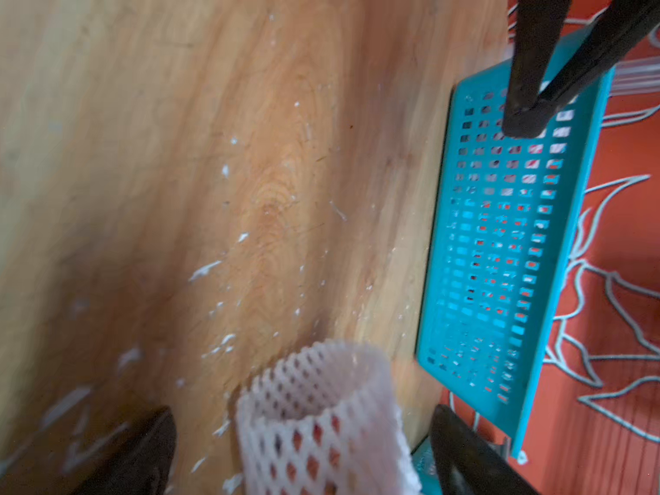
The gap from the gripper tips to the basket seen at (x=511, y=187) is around 24.7 centimetres.
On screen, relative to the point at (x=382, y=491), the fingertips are higher.
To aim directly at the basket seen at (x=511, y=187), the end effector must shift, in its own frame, up.
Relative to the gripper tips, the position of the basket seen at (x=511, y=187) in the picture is higher.
